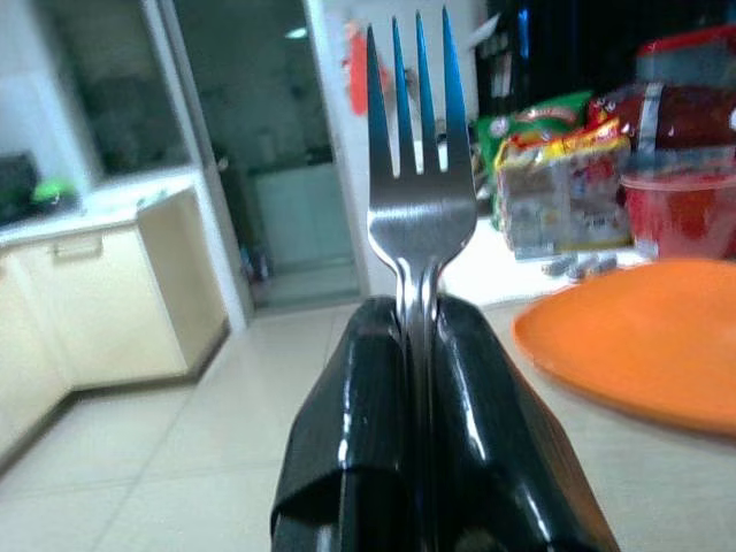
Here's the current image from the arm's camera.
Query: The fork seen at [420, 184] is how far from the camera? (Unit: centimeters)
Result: The fork seen at [420, 184] sits about 12.1 centimeters away.
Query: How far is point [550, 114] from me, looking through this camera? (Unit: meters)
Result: Looks like 0.608 meters.
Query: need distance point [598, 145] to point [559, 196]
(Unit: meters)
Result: They're about 0.066 meters apart.
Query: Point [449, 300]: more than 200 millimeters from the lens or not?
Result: Nope.
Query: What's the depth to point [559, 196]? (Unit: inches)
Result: Approximately 20.0 inches.
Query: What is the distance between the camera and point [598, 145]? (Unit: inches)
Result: Roughly 19.7 inches from the viewpoint.
